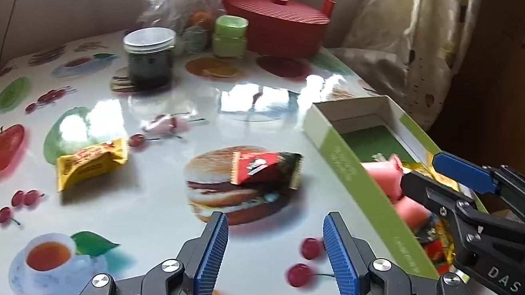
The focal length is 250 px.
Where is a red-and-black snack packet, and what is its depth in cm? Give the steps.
Pixel: (251, 166)
Edges: (232, 166), (300, 171)
Span in pixels = √((300 − 232)² + (171 − 166)²) = 68 px
Actual span ≈ 6.3 cm
Depth = focal length × actual span / span in pixels = 250 × 6.3 / 68 = 23.2 cm
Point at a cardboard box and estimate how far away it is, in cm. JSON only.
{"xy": [349, 132], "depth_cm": 29.7}
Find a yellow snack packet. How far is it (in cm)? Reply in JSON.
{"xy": [96, 159], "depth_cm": 17.4}
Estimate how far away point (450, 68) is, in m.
0.546
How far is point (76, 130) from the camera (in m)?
0.208
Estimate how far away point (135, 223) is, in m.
0.167
